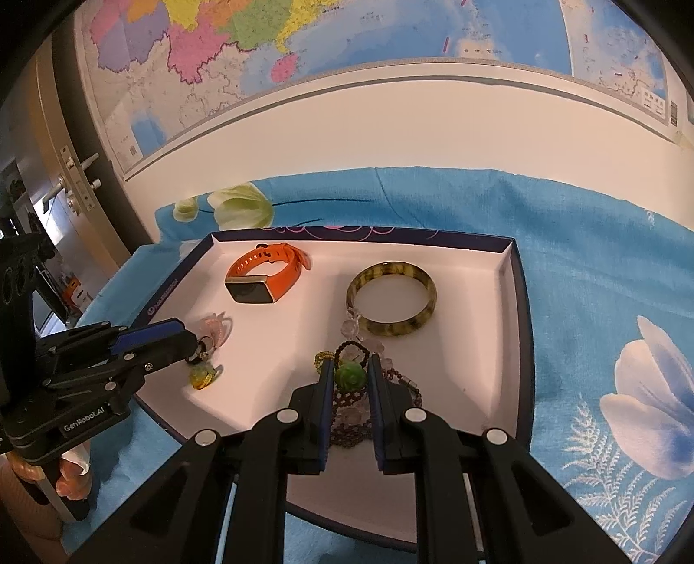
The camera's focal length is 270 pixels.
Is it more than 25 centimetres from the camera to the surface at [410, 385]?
no
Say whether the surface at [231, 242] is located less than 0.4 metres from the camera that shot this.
yes
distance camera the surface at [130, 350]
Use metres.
0.115 metres
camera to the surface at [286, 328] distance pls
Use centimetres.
18.6 centimetres
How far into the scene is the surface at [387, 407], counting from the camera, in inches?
3.3 inches
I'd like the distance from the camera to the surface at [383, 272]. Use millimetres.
199 millimetres
